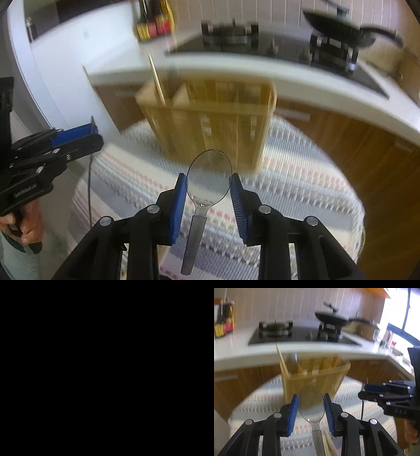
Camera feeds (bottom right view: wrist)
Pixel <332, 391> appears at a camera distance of 0.305 m.
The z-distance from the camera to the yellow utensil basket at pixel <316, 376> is 0.218 m.
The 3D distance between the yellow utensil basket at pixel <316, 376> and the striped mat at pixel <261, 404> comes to 0.208 m.
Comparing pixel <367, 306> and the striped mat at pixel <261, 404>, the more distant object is pixel <367, 306>.
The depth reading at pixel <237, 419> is 0.197 m.
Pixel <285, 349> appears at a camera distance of 0.352 m.
